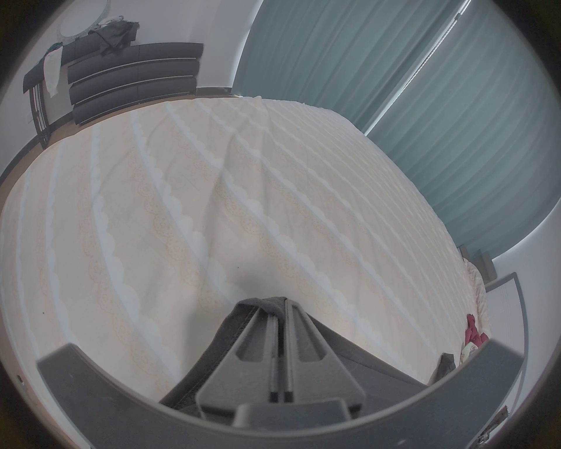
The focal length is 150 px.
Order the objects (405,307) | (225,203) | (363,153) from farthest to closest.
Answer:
(363,153) → (405,307) → (225,203)

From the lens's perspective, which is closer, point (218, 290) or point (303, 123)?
point (218, 290)

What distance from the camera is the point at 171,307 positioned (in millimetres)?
94

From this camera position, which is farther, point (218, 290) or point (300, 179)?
point (300, 179)

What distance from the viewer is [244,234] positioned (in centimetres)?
15.3

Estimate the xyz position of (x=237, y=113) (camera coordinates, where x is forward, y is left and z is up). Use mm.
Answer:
(293, 96, 252)

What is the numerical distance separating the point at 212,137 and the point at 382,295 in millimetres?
360

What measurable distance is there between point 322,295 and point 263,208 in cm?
11.9

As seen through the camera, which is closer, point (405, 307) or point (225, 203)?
point (225, 203)

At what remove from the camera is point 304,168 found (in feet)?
0.870

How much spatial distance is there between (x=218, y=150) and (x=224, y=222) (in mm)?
125

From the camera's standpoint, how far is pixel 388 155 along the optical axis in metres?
0.988

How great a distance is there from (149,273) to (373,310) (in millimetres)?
251

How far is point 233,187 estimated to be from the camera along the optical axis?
7.02 inches

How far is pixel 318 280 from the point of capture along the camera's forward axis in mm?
158

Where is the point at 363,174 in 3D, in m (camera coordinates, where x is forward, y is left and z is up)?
(0.377, -0.229, 0.138)

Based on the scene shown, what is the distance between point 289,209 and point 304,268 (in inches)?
3.07

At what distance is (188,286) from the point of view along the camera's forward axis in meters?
0.107

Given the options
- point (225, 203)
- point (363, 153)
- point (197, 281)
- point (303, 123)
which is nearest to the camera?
point (197, 281)

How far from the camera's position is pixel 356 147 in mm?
513

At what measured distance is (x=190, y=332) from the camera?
90 millimetres

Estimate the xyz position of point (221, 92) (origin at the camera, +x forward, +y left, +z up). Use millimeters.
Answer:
(1352, 679, 1542)

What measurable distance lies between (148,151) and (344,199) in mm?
323
